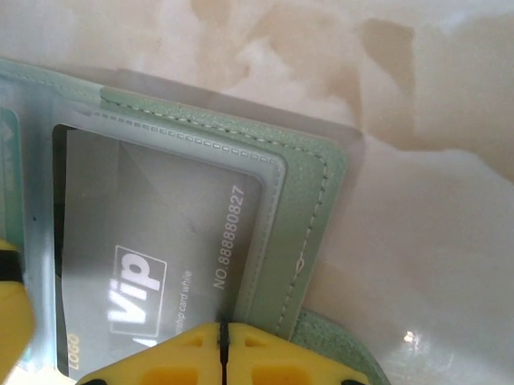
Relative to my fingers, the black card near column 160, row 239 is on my left.
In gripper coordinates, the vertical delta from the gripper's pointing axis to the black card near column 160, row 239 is 2.6 cm up.
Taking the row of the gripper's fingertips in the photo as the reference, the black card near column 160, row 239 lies above it.
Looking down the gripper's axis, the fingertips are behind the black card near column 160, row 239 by 0.9 cm.
